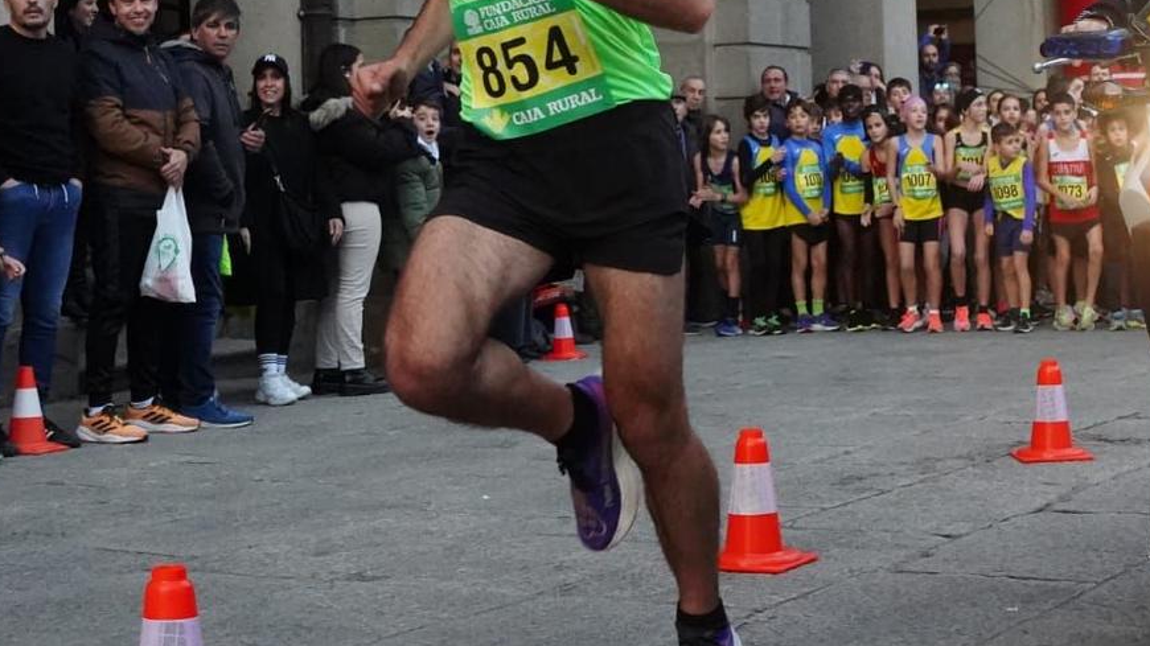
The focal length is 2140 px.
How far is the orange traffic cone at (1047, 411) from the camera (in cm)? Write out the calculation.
Edges: (1051, 358), (1051, 464)
Real span ≈ 35.8 cm
Apparent span = 464 − 358 = 106 px
Distance from the camera = focal length × real span ÷ apparent span = 2140 × 35.8 ÷ 106 = 722.8 cm
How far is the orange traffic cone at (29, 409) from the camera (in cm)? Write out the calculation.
Edges: (20, 365), (64, 452)
Real span ≈ 38.0 cm
Apparent span = √((64 − 20)² + (452 − 365)²) = 97 px
Distance from the camera = focal length × real span ÷ apparent span = 2140 × 38.0 ÷ 97 = 838.4 cm
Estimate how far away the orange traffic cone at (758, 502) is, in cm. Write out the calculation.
Edges: (739, 431), (799, 568)
Real span ≈ 37.6 cm
Apparent span = √((799 − 739)² + (568 − 431)²) = 150 px
Distance from the camera = focal length × real span ÷ apparent span = 2140 × 37.6 ÷ 150 = 536.4 cm
